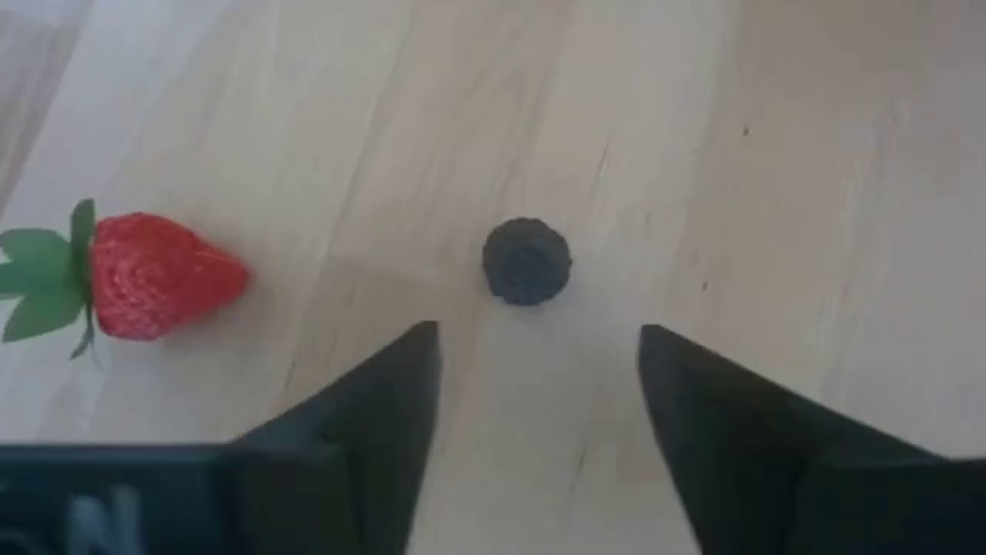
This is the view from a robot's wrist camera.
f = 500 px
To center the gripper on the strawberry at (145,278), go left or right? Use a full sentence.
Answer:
Relative to the end effector, the strawberry at (145,278) falls on the left.
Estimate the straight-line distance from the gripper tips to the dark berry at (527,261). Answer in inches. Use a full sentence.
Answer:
From the fingertips, the distance to the dark berry at (527,261) comes to 1.0 in.
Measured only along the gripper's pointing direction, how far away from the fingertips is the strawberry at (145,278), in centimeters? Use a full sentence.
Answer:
Moving straight along its axis, the tool tip reaches the level of the strawberry at (145,278) after 1.0 cm.
